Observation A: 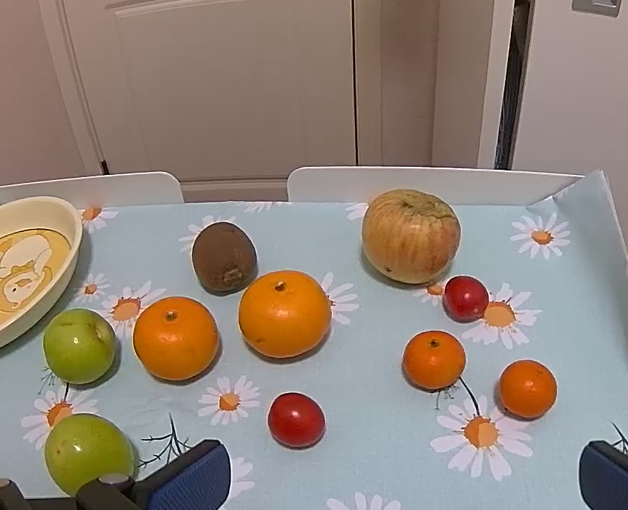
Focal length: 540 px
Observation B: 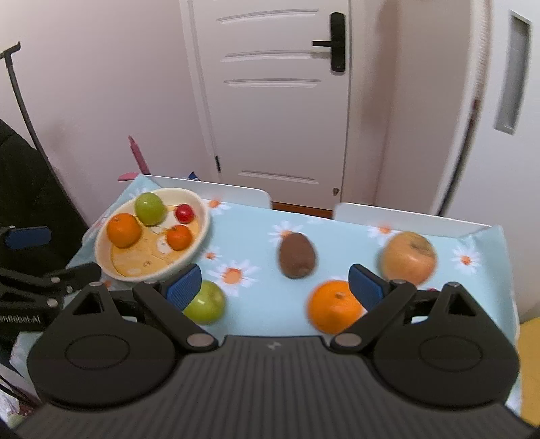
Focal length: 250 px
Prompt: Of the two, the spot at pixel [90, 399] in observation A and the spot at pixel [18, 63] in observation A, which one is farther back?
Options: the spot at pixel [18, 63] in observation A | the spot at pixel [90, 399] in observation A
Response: the spot at pixel [18, 63] in observation A

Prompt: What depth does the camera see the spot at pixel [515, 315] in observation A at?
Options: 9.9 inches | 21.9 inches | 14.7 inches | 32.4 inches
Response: 14.7 inches

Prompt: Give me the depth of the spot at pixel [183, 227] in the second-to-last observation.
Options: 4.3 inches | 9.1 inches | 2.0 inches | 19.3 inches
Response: 19.3 inches

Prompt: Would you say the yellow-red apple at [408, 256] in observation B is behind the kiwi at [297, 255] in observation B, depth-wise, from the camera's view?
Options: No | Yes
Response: No

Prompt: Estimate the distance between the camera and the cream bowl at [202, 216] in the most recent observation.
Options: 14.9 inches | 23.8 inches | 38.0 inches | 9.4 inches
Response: 14.9 inches

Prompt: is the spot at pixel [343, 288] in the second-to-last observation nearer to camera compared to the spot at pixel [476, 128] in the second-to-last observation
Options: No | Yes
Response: Yes

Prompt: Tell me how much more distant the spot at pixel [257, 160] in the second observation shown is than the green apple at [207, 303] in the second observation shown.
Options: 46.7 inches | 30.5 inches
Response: 46.7 inches

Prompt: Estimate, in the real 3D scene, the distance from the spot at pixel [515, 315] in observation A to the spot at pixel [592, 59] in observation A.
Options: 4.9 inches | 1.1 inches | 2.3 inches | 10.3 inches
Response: 10.3 inches

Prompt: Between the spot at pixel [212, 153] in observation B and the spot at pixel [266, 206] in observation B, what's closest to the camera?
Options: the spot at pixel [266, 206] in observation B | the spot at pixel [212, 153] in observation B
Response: the spot at pixel [266, 206] in observation B

